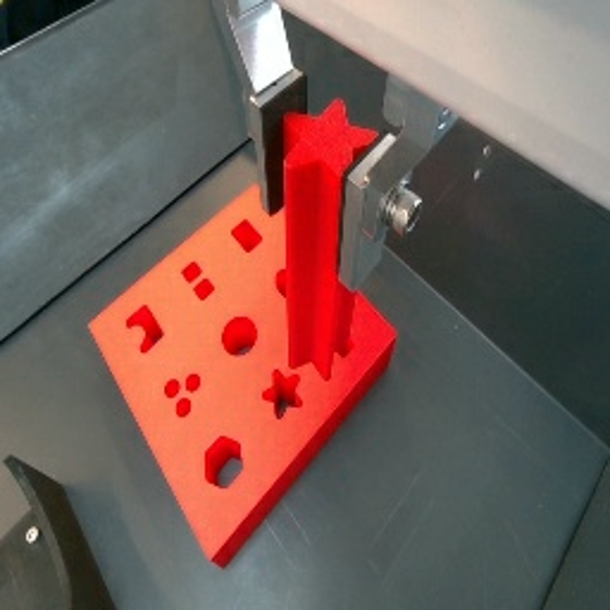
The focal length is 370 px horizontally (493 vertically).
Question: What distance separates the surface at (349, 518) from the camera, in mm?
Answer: 345

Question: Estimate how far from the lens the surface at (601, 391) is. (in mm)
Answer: 342

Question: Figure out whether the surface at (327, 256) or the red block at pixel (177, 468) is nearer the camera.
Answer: surface at (327, 256)

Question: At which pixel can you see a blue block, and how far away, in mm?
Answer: Can't see any blue block.

